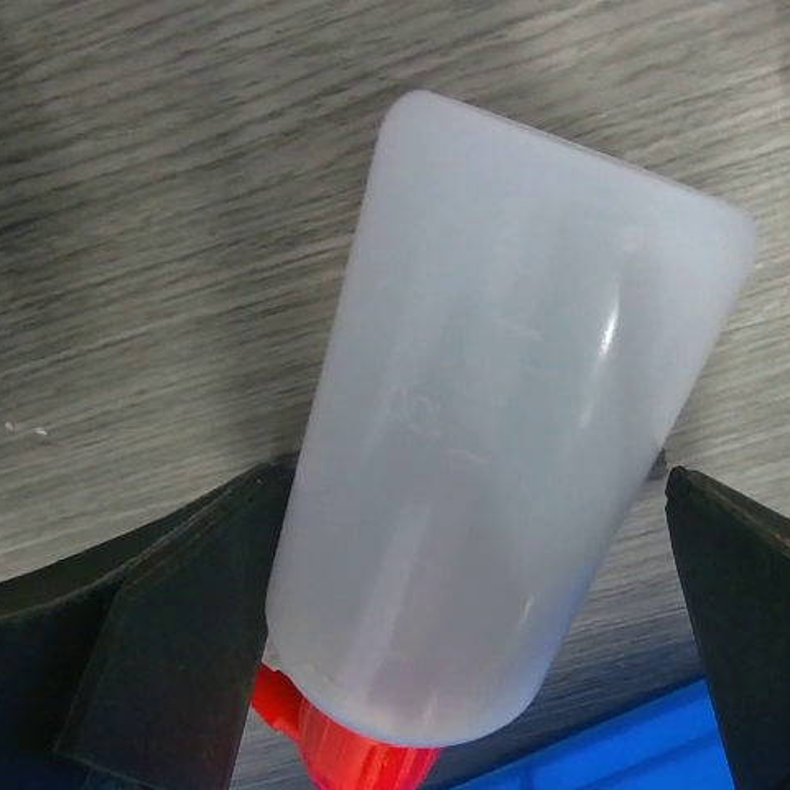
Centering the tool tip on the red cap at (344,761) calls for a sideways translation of 2.8 cm left.
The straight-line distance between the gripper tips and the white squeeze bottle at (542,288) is 7.5 cm.
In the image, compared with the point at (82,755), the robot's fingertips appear higher.
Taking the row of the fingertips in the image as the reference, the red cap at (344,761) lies below it.
